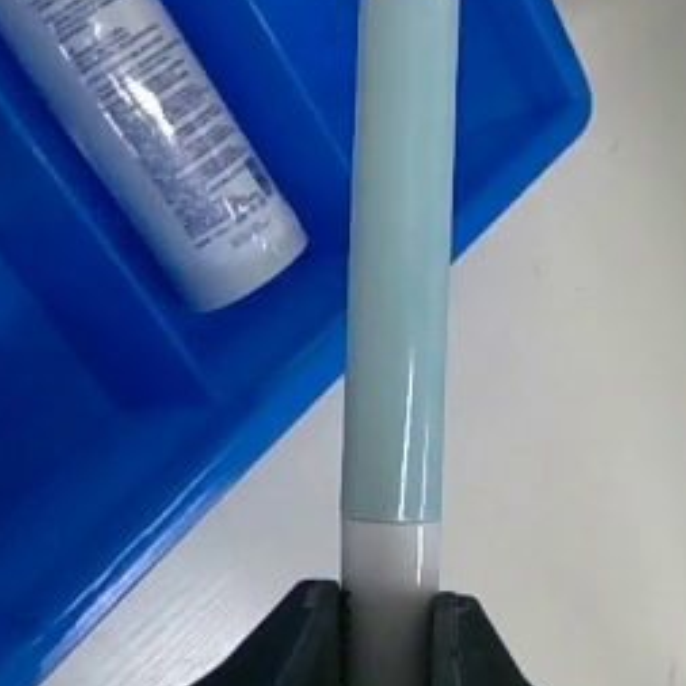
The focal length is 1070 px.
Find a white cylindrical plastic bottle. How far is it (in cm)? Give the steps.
Pixel: (101, 61)
Edges: (38, 87), (164, 8)
Span in pixels = sqrt((164 - 38)^2 + (87 - 8)^2) = 149 px
Actual span ≈ 4.2 cm
Depth = focal length * actual span / span in pixels = 1070 * 4.2 / 149 = 30.2 cm
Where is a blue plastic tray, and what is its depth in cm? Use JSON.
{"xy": [519, 90], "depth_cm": 35.6}
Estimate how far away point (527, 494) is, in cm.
47.0
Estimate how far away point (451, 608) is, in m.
0.134
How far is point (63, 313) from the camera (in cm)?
30.9
